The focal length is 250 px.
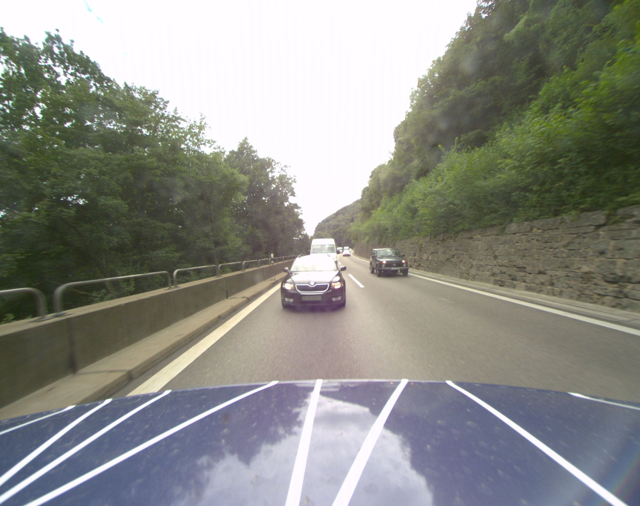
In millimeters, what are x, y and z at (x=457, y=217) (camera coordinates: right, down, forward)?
(6609, -1714, 12085)

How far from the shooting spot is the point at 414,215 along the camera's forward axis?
22279 mm

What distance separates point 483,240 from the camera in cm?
1050

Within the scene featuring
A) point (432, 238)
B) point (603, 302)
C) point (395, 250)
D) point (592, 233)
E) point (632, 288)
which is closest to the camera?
point (632, 288)

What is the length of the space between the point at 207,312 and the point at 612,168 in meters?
10.6

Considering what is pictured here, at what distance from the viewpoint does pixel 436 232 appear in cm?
1496

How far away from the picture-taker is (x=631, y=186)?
5.65 metres

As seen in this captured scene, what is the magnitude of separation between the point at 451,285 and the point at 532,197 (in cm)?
441

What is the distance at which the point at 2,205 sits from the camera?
763 centimetres

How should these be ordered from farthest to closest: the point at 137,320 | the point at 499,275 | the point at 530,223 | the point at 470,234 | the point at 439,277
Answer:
the point at 439,277
the point at 470,234
the point at 499,275
the point at 530,223
the point at 137,320

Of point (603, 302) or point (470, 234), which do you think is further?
point (470, 234)

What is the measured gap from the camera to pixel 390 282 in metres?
12.7

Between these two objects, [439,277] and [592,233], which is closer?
[592,233]

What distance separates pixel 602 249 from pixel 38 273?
15.8 meters

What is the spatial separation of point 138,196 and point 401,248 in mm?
19099

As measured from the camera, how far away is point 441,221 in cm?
1452

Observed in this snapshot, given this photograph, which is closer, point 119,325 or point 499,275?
point 119,325

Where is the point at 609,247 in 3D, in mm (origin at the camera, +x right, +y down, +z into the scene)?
(6626, -120, 5775)

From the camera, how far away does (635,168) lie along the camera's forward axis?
5660 millimetres

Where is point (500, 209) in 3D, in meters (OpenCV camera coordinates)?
(6.86, -1.65, 9.57)

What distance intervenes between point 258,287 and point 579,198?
36.7 ft

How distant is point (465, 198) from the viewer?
1137 centimetres

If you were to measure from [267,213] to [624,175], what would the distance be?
3080cm
